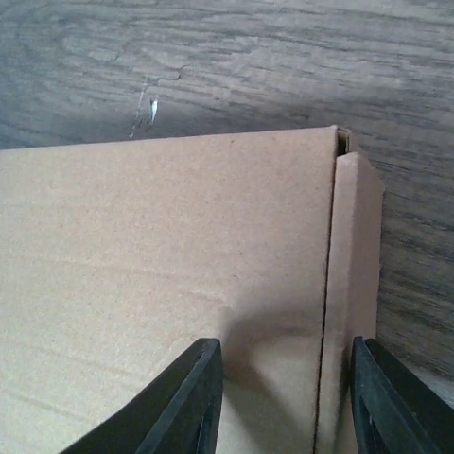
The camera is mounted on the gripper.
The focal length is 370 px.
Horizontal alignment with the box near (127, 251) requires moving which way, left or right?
Left
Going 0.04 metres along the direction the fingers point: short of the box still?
Nope
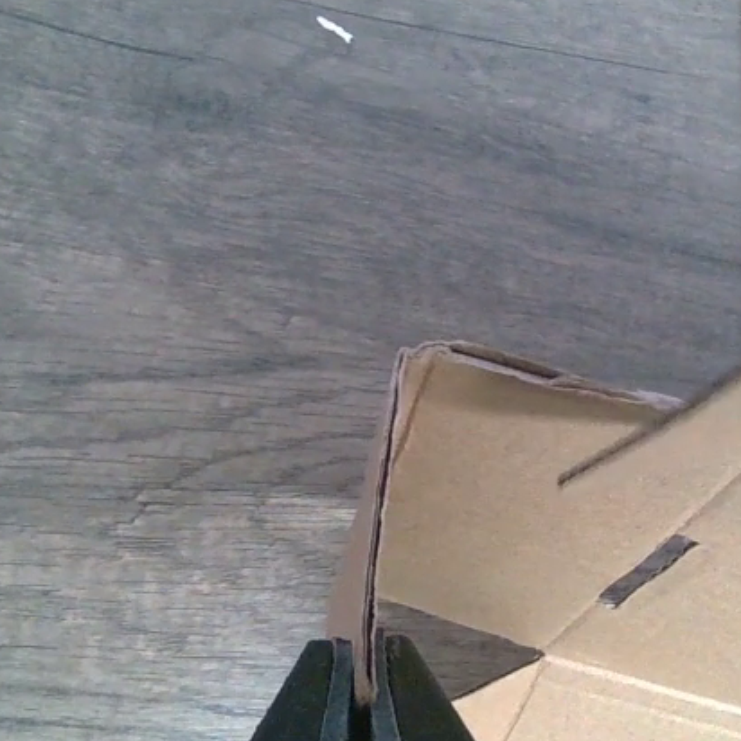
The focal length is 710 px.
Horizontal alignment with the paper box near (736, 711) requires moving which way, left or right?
Right
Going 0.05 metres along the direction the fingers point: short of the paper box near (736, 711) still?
Yep
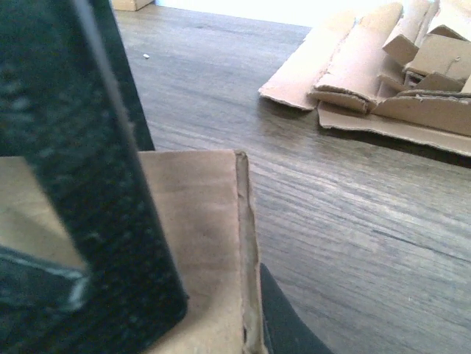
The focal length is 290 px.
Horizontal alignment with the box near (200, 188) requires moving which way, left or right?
Left
